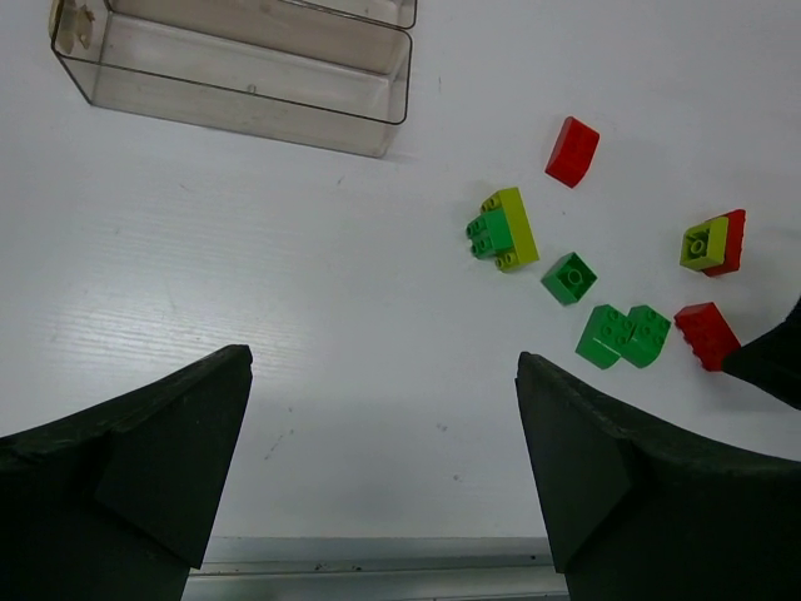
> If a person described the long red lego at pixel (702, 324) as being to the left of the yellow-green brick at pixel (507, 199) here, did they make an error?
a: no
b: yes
b: yes
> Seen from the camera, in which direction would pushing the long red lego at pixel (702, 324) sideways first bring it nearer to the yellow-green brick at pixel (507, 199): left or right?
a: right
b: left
b: left
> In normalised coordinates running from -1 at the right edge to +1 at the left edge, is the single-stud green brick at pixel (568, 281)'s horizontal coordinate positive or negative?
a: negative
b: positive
a: negative
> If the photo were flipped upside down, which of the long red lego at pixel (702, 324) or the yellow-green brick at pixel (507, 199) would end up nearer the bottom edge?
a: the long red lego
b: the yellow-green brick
b: the yellow-green brick
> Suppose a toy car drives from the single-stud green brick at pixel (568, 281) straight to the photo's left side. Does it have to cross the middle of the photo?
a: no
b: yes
b: yes
